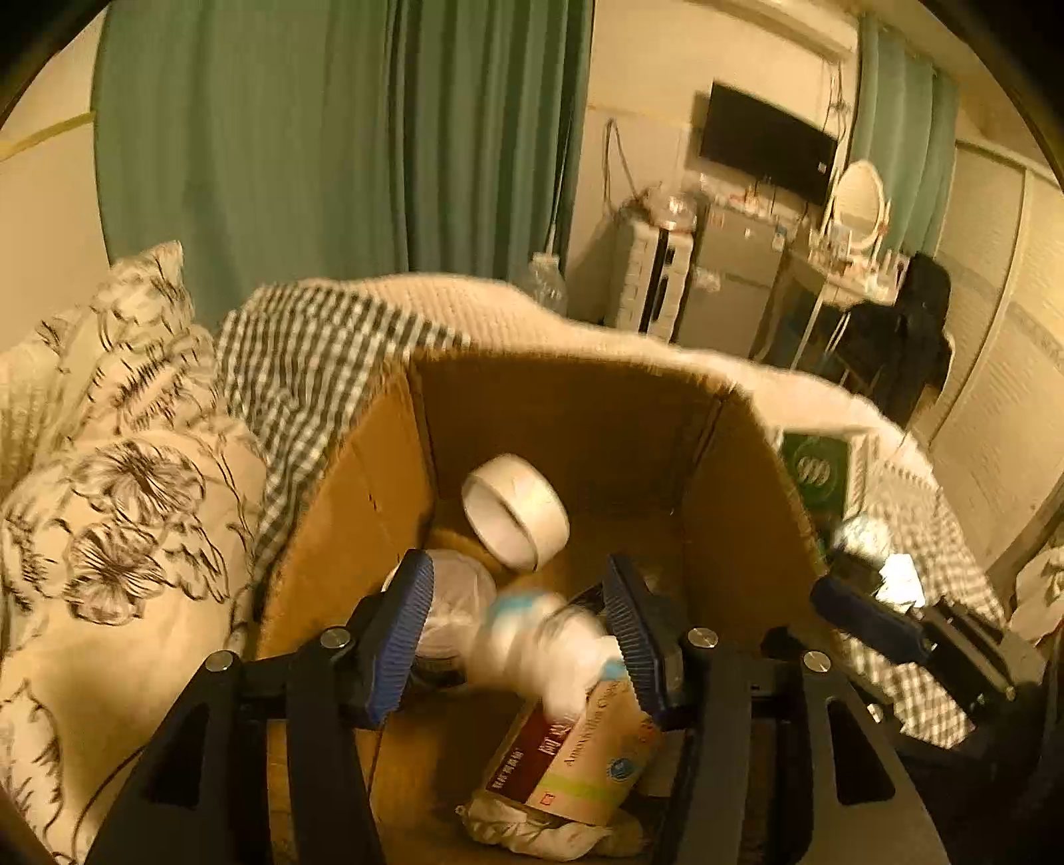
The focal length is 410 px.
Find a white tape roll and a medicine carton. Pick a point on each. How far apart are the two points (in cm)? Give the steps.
White tape roll: pixel (515, 509), depth: about 24.2 cm
Medicine carton: pixel (585, 752), depth: about 16.4 cm
Difference in the image plane: about 12.2 cm
Depth difference = 24.2 - 16.4 = 7.8 cm
Distance = sqrt(difference in the image plane^2 + depth difference^2) = sqrt(12.2^2 + 7.8^2) = 14.5 cm
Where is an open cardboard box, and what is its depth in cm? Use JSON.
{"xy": [578, 379], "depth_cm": 24.6}
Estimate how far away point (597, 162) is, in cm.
153.0
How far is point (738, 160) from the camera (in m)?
1.325
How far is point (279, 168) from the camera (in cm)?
84.1
